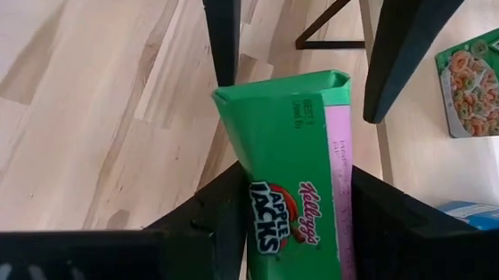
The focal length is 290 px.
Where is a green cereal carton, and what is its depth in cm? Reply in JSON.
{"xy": [491, 72], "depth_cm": 20.2}
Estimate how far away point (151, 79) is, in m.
0.321
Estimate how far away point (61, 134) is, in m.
0.289
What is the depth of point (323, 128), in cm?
7.9
